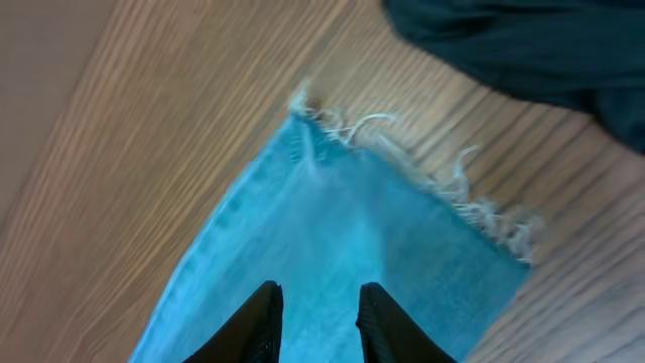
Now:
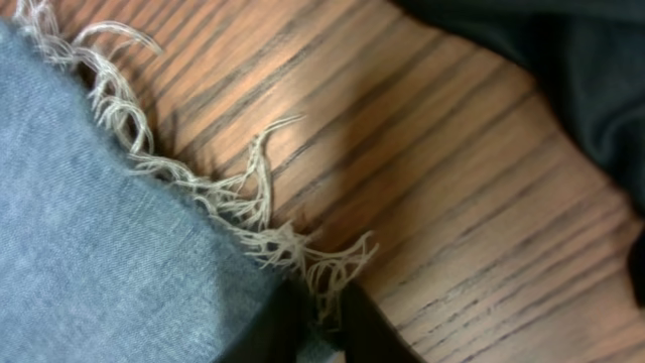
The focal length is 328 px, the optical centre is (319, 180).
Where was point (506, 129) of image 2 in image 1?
[579, 144]
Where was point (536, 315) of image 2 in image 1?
[628, 251]
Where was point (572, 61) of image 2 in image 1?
[605, 106]
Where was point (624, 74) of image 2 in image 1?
[635, 109]
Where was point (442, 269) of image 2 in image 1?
[556, 226]
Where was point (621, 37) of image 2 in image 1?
[625, 94]
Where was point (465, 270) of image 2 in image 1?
[570, 225]
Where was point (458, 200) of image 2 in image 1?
[557, 185]
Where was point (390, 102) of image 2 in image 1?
[509, 139]
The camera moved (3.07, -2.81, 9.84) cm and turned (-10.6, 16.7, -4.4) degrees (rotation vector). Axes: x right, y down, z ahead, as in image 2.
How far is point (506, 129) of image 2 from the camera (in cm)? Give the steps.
Same point in image 1: (579, 144)
Lens distortion: small
With the camera's turn undone = (579, 144) rotated by (10.6, -16.7, 4.4) degrees = (458, 106)
Parallax in x = 458 - 506 = -48 px
Pixels from centre = 458 - 319 = 139 px
Depth = (focal length · move right - pixels from centre · move ahead) / parallax = (328 · 3.07 - 139 · 9.84) / (-48) = (1006.96 - 1367.76) / (-48) = -360.8 / (-48) = 7.5 cm
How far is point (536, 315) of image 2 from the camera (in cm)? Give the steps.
Same point in image 1: (628, 251)
Lens distortion: small
With the camera's turn undone = (628, 251) rotated by (10.6, -16.7, 4.4) degrees = (476, 197)
Parallax in y = 197 - 315 = -118 px
Pixels from centre = 197 - 180 = 17 px
Depth = (focal length · move down - pixels from centre · move ahead) / parallax = (328 · (-2.81) - 17 · 9.84) / (-118) = (-921.68 - 167.28) / (-118) = -1088.96 / (-118) = 9.2 cm
